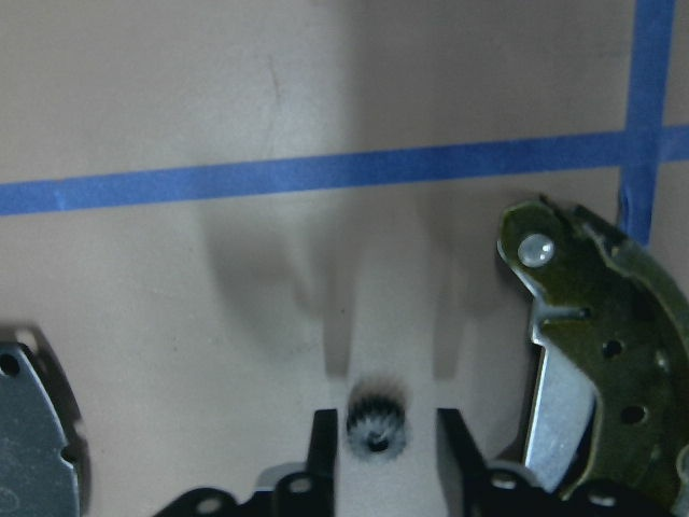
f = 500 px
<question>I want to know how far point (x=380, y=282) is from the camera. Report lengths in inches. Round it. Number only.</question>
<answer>6</answer>
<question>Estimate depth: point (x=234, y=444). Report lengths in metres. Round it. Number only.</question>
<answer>0.18</answer>
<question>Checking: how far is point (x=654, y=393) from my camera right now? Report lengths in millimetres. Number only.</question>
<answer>150</answer>
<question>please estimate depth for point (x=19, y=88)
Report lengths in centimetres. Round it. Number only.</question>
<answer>14</answer>
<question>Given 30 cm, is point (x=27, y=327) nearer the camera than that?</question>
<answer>Yes</answer>
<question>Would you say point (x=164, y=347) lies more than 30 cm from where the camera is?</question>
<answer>No</answer>
